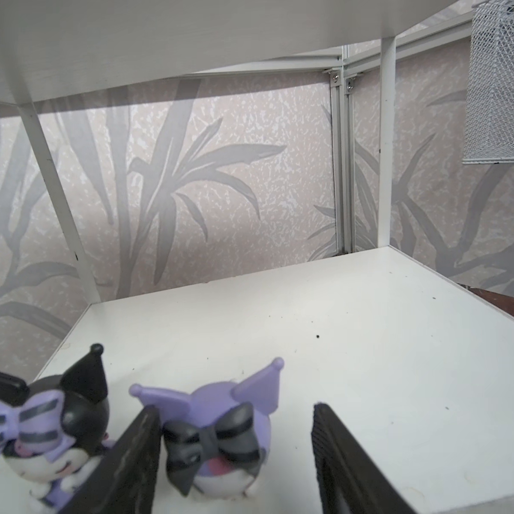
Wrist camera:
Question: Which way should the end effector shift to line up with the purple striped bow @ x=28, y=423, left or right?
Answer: left

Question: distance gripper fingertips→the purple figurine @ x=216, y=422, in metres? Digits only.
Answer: 0.010

